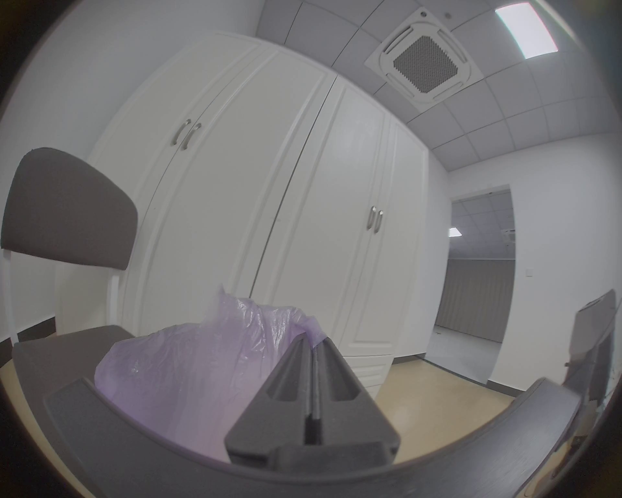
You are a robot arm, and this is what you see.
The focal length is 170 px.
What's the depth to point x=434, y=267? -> About 1.839 metres.
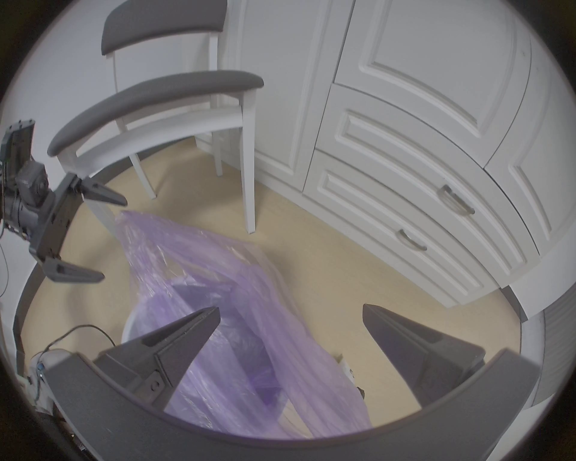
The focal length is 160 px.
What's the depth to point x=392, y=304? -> About 0.442 metres.
